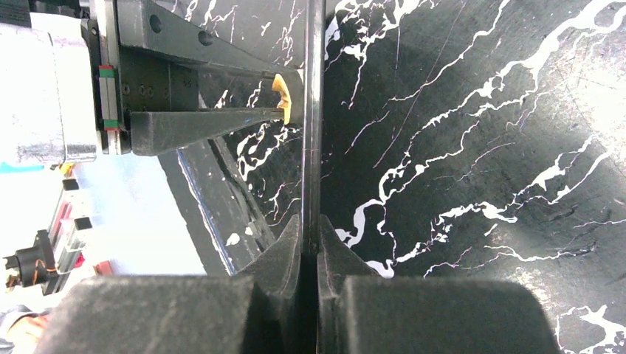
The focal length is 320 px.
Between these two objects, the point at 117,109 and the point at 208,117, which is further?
the point at 208,117

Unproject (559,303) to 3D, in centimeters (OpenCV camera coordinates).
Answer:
(15.2, 7.6, 19.5)

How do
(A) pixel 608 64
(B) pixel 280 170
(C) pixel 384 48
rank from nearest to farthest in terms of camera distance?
(A) pixel 608 64 → (C) pixel 384 48 → (B) pixel 280 170

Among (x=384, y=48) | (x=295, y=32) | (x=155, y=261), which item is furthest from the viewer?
(x=155, y=261)

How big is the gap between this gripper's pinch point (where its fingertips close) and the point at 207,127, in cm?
8.3

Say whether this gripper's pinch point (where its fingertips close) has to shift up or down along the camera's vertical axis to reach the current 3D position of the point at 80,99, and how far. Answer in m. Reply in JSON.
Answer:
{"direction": "up", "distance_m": 0.044}

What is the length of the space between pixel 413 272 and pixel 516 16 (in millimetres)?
189

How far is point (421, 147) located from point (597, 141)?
10.0cm

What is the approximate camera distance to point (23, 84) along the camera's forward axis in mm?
92

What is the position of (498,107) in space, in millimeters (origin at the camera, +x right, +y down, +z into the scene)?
(119, -47, 205)

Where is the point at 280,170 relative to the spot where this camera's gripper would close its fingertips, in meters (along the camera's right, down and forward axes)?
(-0.026, -0.028, 0.184)

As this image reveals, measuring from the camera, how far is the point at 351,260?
0.090 meters

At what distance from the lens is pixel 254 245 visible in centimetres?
37.6

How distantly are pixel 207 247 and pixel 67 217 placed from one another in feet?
1.988

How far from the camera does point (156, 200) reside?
51.5 cm

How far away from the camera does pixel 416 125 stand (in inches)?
9.42

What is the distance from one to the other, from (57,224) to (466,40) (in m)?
1.026

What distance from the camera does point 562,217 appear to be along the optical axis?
0.622ft

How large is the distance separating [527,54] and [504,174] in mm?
75

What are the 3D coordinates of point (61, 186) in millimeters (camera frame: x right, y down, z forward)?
(-633, 15, 794)

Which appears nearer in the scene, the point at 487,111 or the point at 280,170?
the point at 487,111

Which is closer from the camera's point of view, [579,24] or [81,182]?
[579,24]

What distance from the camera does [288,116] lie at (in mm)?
216

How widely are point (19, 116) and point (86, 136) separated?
0.056 ft

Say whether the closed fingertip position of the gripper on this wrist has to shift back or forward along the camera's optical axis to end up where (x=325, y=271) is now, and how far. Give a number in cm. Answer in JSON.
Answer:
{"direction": "back", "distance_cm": 6.8}

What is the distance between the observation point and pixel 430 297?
33mm

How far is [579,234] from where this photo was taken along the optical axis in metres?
0.185
